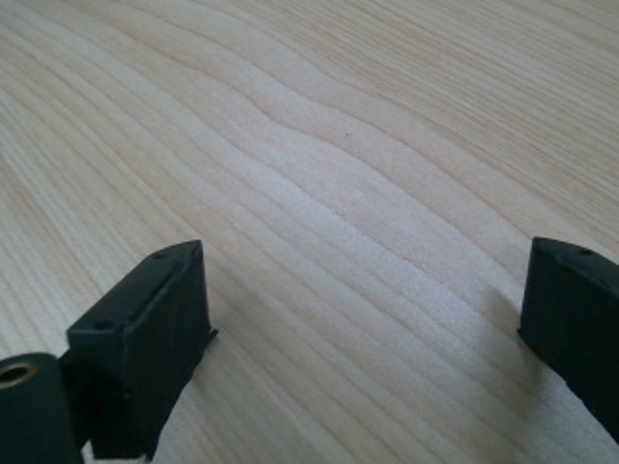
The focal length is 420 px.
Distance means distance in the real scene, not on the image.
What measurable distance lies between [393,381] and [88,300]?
0.078m

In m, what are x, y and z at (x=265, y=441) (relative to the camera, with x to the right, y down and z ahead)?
(-0.009, 0.045, 0.090)

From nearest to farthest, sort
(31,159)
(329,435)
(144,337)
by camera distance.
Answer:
(144,337) < (329,435) < (31,159)

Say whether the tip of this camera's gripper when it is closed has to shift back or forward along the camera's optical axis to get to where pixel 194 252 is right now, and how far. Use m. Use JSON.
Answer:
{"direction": "back", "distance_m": 0.028}

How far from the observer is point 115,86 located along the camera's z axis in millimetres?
146

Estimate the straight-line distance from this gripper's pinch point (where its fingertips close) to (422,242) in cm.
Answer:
1.7

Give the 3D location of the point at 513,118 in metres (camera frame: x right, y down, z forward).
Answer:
(0.066, -0.036, 0.132)

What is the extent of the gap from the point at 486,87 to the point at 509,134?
21 millimetres

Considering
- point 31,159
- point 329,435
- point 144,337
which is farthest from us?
point 31,159

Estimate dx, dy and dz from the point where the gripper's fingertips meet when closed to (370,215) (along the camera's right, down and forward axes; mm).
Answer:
(3, -11, 4)

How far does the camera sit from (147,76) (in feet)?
0.486

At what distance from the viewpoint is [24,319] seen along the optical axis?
0.349 feet

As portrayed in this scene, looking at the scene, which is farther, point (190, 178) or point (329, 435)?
point (190, 178)

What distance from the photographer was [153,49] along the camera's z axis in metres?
0.155

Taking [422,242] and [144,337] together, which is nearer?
[144,337]

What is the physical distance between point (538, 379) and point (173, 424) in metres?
0.082

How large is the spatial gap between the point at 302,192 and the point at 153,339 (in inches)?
2.56

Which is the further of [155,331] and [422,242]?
[422,242]

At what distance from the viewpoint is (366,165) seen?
0.410 feet

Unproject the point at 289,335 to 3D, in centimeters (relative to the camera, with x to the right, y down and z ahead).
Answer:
(-0.5, 2.5, 10.2)

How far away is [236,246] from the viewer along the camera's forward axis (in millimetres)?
114

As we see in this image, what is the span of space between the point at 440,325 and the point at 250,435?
5.0cm

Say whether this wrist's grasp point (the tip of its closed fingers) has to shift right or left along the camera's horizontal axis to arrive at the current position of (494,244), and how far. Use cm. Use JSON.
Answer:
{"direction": "right", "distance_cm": 3.6}

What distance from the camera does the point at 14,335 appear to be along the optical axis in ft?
0.342

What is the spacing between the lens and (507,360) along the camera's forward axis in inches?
3.76

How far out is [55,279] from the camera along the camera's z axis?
11.1cm

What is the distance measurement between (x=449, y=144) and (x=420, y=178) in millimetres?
17
